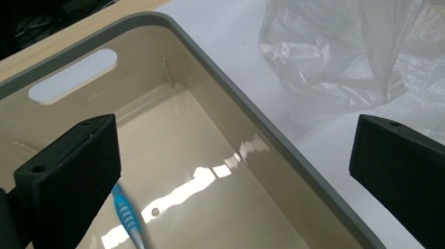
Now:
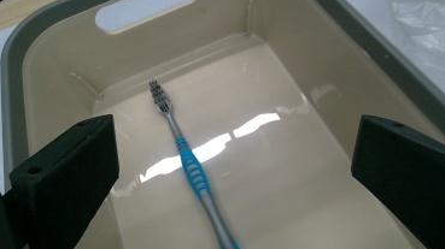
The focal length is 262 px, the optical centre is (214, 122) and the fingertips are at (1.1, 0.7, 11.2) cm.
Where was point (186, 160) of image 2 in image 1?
[119, 203]
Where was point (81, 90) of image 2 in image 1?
[26, 155]
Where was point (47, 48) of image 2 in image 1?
out of view
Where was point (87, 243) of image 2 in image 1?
out of view
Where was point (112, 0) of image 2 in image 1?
[41, 79]
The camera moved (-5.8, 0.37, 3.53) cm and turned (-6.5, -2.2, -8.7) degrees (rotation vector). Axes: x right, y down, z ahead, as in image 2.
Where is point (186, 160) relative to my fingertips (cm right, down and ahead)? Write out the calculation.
In image 1: (119, 203)
Lens distortion: small
With the camera's turn undone = (119, 203) rotated by (6.5, 2.2, 8.7) degrees = (124, 157)
Shift in x = 124 - 186 = -62 px
Pixels from centre = 124 - 214 = -90 px
Depth = (focal length * move right - pixels from centre * move ahead) / shift = (262 * (-5.8) - (-90) * 3.53) / (-62) = (-1519.6 - (-317.7)) / (-62) = -1201.9 / (-62) = 19.4 cm
Right of the camera = (x - centre x) * depth / focal length = (186 - 214) * 19.4 / 262 = -2.1 cm
Down from the camera = (y - centre y) * depth / focal length = (160 - 122) * 19.4 / 262 = 2.8 cm
From the fingertips = (right, down, depth) - fingertips = (-2.1, 2.8, 19.4) - (1.1, 0.7, 11.2) = (-3.2, 2.1, 8.2) cm
Between the fingers? no
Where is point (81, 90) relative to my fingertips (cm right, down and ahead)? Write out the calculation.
In image 1: (26, 155)
Lens distortion: small
With the camera's turn undone = (26, 155) rotated by (6.5, 2.2, 8.7) degrees = (41, 98)
Shift in x = 41 - 81 = -40 px
Pixels from centre = 41 - 214 = -173 px
Depth = (focal length * move right - pixels from centre * move ahead) / shift = (262 * (-5.8) - (-173) * 3.53) / (-40) = (-1519.6 - (-610.69)) / (-40) = -908.91 / (-40) = 22.7 cm
Right of the camera ≈ -11.7 cm
Down from the camera ≈ -2.8 cm
From the fingertips = (right, down, depth) - fingertips = (-11.7, -2.8, 22.7) - (1.1, 0.7, 11.2) = (-12.8, -3.5, 11.5) cm
Between the fingers? no
